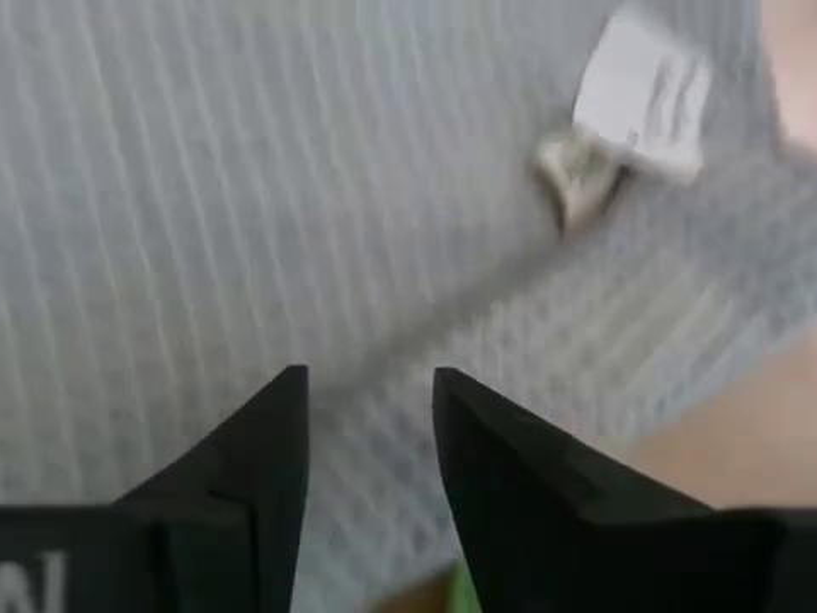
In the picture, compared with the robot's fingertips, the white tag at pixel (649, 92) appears higher.
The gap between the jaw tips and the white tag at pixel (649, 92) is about 12 cm.
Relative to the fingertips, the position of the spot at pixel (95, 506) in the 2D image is lower.
